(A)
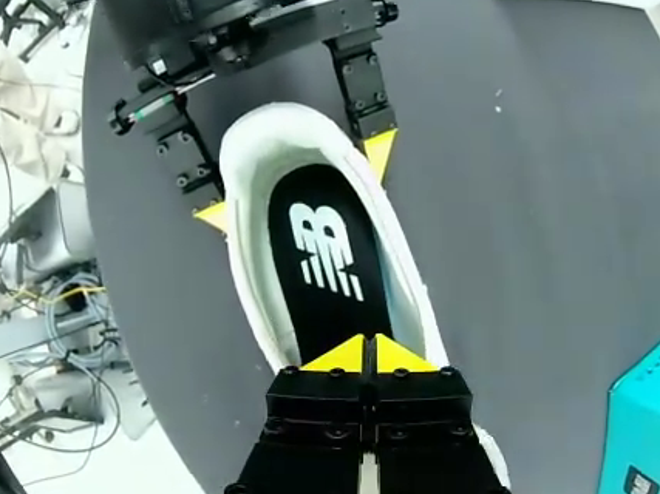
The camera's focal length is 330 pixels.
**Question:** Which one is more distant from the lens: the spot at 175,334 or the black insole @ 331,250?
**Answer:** Looks like the spot at 175,334.

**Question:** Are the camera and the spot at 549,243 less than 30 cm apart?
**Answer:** Yes

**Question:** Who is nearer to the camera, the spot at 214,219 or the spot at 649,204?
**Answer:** The spot at 214,219 sits closer.

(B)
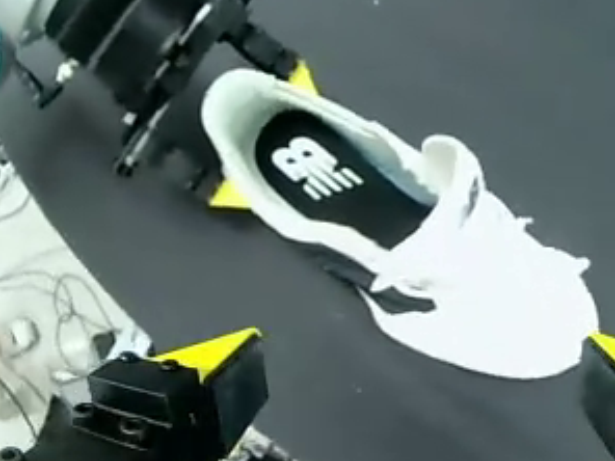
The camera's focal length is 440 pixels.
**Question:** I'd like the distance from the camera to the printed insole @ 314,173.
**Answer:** About 29.7 cm.

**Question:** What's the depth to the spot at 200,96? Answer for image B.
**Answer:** Estimated at 36.8 cm.

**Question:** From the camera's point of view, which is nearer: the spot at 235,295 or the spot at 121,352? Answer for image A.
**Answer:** Closer: the spot at 235,295

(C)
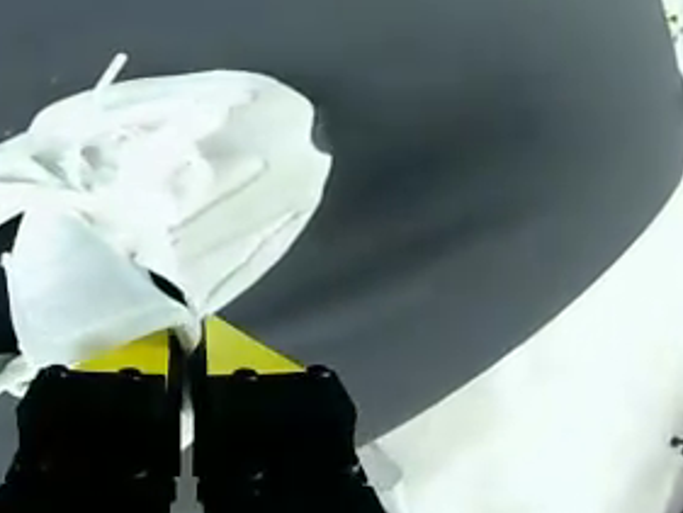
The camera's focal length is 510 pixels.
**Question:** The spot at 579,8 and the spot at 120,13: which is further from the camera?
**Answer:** The spot at 579,8.

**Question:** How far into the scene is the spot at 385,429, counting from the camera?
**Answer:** Around 31.5 cm.

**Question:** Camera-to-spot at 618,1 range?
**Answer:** Its depth is about 33.7 cm.

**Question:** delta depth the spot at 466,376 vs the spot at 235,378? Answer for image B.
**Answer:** by 19.6 cm

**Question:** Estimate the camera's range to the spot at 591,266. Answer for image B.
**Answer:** About 28.7 cm.

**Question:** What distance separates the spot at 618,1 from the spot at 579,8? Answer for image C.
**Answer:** About 6.1 cm, straight-line.

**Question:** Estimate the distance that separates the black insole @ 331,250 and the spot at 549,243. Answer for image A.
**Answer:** Somewhere around 17.4 cm.

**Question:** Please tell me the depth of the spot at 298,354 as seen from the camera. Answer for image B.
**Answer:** It's about 32.7 cm away.

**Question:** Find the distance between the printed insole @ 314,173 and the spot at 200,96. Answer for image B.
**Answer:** They're about 14.5 cm apart.

